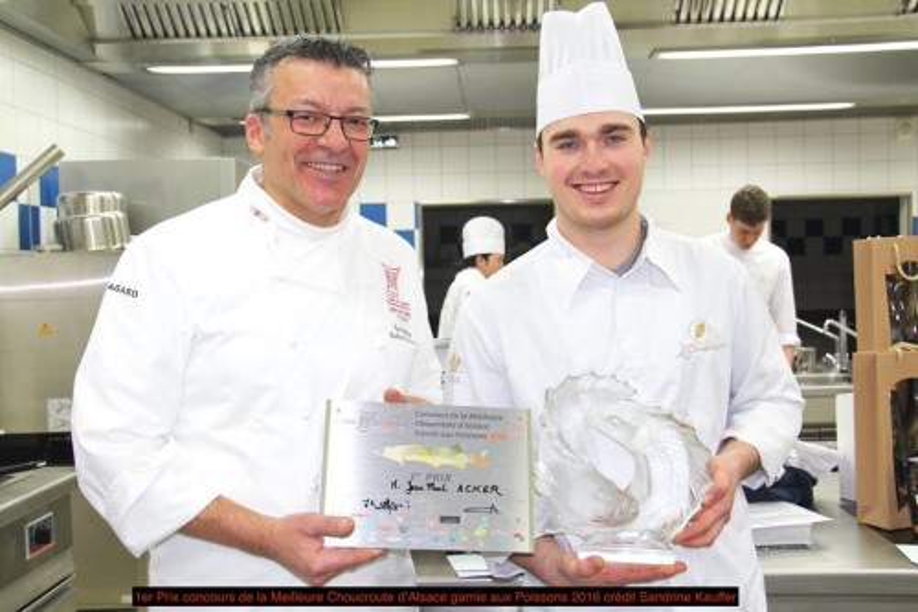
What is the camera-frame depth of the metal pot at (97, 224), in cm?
365.4
